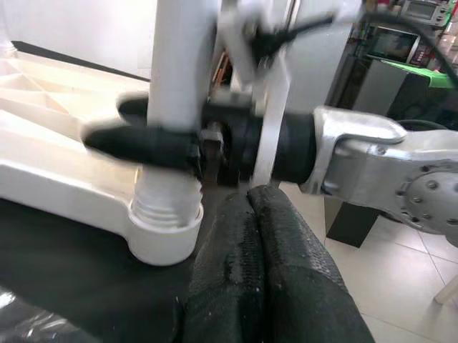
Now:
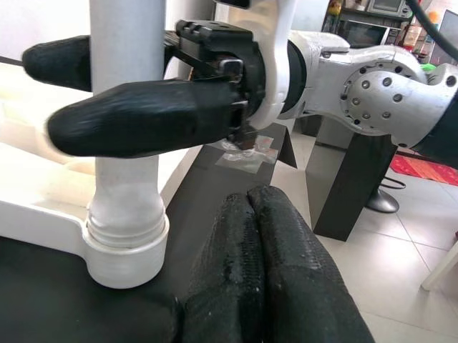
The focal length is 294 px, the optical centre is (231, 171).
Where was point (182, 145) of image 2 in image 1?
moved
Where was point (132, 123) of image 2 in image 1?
moved
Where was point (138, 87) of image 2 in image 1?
moved
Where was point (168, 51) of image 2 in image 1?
moved
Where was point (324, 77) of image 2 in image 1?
moved
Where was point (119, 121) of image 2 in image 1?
moved
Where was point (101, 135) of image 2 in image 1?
moved
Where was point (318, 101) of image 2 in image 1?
moved
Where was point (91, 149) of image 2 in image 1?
moved
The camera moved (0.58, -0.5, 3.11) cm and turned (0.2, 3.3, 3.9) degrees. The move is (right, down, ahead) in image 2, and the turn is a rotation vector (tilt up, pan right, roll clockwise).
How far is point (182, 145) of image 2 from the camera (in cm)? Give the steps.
Same point in image 1: it moved, so can't triangulate
Estimated depth ~ 11.7 cm
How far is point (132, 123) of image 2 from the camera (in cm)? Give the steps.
Same point in image 1: it moved, so can't triangulate
Estimated depth ~ 9.6 cm
